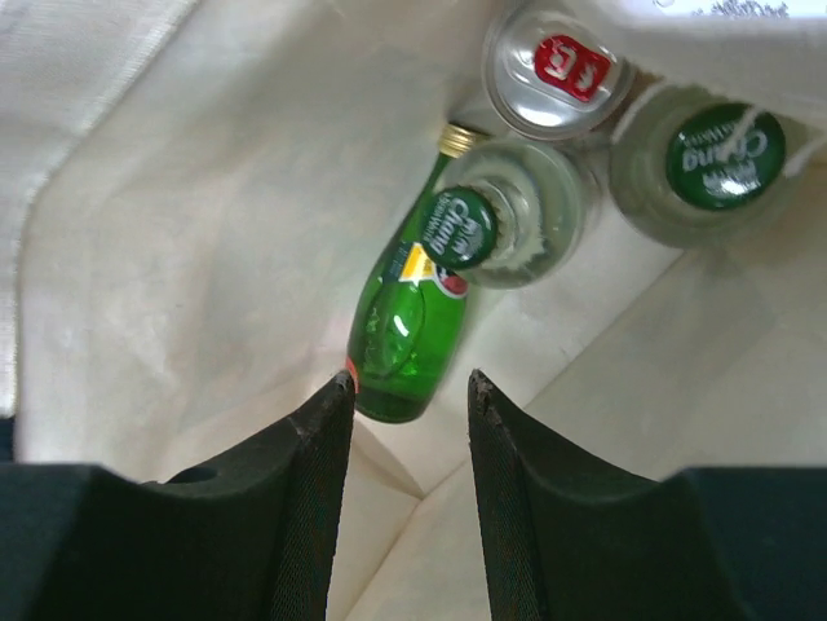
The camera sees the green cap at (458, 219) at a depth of 15.8 cm.
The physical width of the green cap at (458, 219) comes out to 2.4 cm.
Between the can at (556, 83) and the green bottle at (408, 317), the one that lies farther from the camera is the green bottle.
